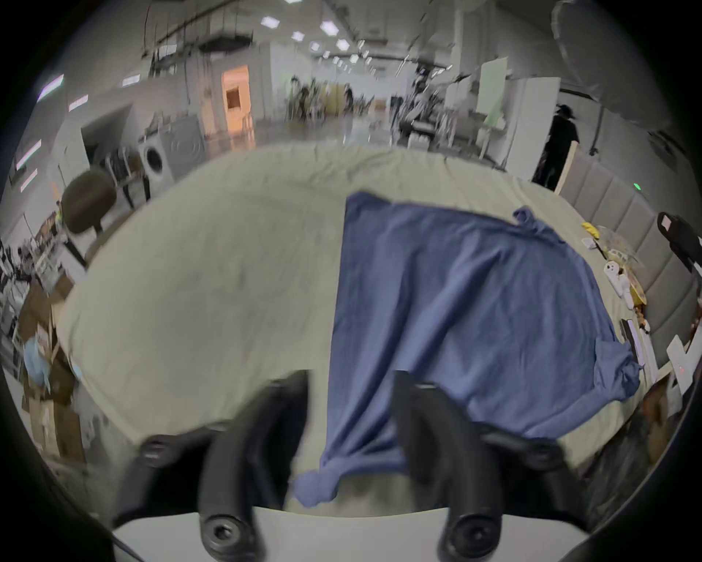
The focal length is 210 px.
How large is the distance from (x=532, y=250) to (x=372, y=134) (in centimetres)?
430.5

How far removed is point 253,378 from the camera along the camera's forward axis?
0.19 meters

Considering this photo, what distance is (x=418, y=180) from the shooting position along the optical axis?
0.54 meters

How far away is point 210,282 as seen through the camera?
26.8 centimetres

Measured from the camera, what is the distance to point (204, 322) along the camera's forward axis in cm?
22.5

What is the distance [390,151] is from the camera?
2.457 feet

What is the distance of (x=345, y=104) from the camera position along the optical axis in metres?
4.95

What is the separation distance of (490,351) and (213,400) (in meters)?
0.32

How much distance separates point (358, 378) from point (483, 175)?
0.91m

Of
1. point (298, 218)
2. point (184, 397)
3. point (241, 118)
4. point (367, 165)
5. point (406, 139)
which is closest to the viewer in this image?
point (184, 397)

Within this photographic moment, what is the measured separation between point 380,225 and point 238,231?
0.871ft

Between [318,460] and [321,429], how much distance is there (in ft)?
0.10

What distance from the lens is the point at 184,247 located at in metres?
0.32

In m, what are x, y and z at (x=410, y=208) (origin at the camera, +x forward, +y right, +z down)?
(0.404, 0.123, -0.152)

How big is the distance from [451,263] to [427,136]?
4024mm

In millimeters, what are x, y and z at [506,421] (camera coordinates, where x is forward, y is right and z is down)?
(147, 164, 148)

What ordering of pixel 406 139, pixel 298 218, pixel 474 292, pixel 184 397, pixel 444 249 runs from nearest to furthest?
pixel 184 397, pixel 474 292, pixel 444 249, pixel 298 218, pixel 406 139

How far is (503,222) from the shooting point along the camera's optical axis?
40.0 centimetres

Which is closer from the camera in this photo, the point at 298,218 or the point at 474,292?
the point at 474,292

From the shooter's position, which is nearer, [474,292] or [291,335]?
[291,335]

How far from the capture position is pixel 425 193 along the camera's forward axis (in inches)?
18.95

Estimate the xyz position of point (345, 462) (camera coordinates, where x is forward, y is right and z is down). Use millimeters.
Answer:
(134, -5, 154)
